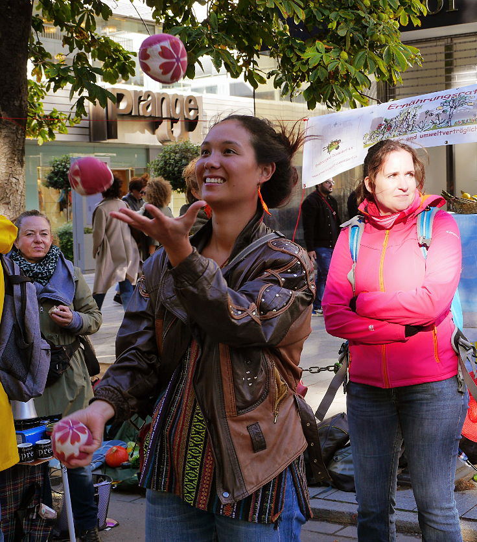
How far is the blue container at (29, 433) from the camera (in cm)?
364.6
